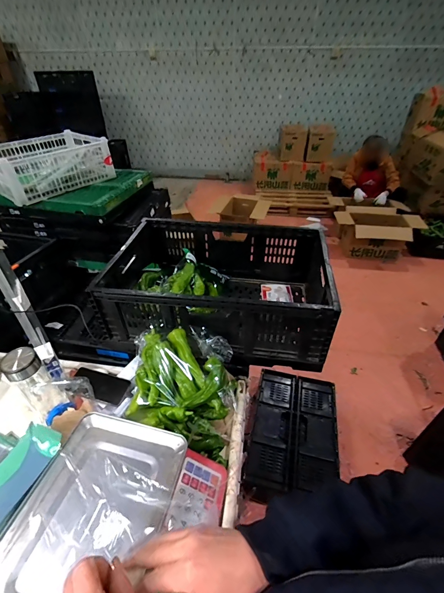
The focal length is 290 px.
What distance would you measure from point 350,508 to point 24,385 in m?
0.664

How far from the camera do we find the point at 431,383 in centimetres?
172.5

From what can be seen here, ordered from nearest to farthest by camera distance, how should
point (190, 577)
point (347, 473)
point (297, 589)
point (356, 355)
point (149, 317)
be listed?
point (297, 589)
point (190, 577)
point (149, 317)
point (347, 473)
point (356, 355)

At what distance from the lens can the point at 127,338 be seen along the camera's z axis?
0.799 meters

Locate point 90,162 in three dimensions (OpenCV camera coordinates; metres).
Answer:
(-0.516, -0.526, 1.144)

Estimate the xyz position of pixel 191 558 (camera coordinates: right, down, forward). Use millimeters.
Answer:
(-32, 274, 305)

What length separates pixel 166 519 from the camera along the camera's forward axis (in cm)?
50.2

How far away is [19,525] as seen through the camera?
0.474 meters

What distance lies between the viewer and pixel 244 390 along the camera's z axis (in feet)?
2.499

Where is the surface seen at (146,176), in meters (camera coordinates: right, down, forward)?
(-0.315, -0.503, 1.226)

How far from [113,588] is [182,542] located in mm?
76

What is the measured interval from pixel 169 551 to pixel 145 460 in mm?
238

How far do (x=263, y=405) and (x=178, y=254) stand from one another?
0.883 m

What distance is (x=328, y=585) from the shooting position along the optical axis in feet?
0.767

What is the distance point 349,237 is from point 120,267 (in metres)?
2.392

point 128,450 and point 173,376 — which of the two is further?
point 173,376

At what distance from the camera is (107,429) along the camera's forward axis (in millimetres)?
594

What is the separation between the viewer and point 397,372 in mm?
1776

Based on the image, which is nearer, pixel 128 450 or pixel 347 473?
pixel 128 450

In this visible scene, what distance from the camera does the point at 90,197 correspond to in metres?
1.127

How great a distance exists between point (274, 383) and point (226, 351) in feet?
3.038

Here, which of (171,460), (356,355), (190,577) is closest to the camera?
(190,577)

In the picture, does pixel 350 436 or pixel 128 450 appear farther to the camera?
pixel 350 436
